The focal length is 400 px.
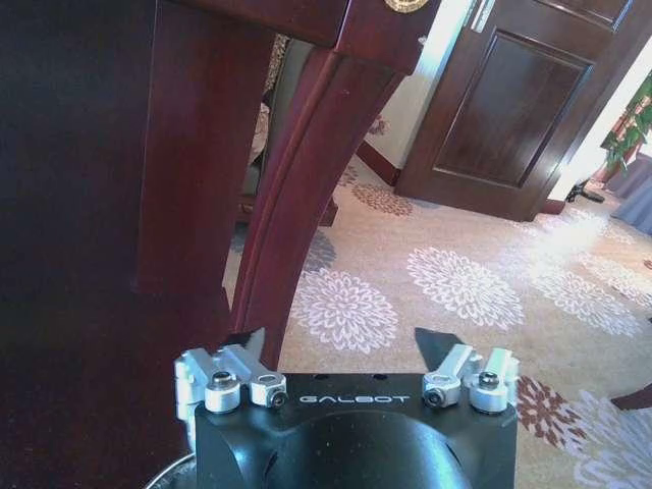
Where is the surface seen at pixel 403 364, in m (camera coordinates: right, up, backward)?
(0.204, -0.291, -0.991)

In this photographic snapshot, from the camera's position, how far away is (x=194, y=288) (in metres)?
0.861

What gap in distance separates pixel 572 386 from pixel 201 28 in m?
1.258

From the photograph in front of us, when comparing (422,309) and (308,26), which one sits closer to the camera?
(308,26)

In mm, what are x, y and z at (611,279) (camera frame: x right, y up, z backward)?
(1381, -155, -1883)

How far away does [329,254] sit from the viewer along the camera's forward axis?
1321 mm

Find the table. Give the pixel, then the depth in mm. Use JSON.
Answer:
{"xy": [307, 183], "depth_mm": 394}

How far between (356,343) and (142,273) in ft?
1.724

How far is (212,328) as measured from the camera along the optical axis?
2.645 feet

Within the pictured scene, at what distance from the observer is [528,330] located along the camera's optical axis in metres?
1.290

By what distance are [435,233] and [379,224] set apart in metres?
0.274

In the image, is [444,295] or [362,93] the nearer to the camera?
[362,93]

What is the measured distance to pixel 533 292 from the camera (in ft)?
5.001

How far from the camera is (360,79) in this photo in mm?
316

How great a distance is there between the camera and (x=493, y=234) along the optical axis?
1.903 metres

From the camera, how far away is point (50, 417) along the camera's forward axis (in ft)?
1.897

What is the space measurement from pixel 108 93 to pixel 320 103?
45.6 cm

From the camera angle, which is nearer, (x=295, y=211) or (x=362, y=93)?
(x=362, y=93)
